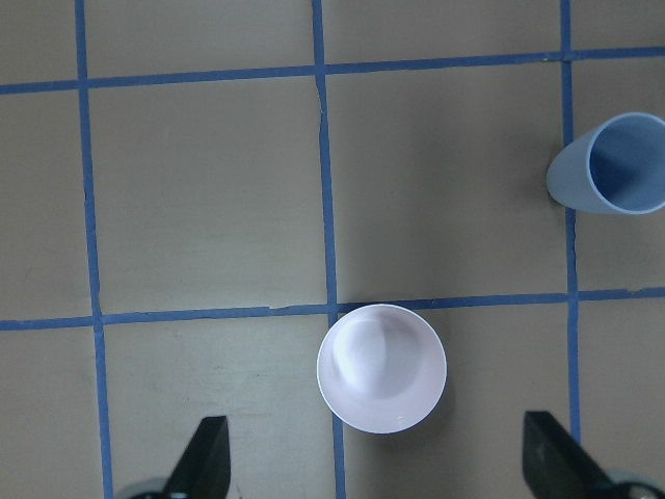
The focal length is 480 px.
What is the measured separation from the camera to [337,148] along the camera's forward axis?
484mm

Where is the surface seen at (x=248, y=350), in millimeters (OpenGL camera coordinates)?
(-88, -102, -493)

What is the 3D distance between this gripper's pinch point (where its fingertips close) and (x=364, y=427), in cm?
30.7

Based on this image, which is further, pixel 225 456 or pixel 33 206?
pixel 33 206

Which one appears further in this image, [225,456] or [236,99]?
[236,99]

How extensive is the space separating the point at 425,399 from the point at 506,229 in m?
0.19

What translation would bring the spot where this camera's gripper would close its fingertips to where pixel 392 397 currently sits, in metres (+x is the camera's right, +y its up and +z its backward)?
(0.045, -0.090, -0.326)

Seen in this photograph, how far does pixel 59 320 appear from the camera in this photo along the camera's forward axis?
1.627 feet

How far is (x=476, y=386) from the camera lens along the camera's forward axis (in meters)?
0.49

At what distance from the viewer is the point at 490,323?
48.6 cm

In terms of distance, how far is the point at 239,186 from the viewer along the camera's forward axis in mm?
488

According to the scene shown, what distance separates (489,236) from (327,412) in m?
0.24

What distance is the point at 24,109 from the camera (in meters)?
0.49

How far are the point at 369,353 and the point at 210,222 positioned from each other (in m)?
0.21

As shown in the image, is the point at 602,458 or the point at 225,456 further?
the point at 602,458

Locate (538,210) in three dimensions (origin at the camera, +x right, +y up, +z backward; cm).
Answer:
(20.3, 4.1, -48.2)

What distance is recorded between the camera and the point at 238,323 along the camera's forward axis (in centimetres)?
49.3

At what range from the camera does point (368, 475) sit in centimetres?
49.3

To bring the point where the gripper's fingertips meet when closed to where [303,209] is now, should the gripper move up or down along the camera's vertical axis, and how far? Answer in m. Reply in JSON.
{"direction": "up", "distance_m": 0.100}

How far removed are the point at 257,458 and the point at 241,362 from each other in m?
0.10

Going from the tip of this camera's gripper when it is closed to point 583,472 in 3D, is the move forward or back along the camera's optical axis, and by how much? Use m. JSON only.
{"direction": "back", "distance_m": 0.049}

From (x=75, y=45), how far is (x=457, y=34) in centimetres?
38.5

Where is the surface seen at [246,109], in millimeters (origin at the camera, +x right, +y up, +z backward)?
(-89, 143, -485)

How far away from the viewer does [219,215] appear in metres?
0.49

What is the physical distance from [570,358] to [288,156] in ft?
1.15
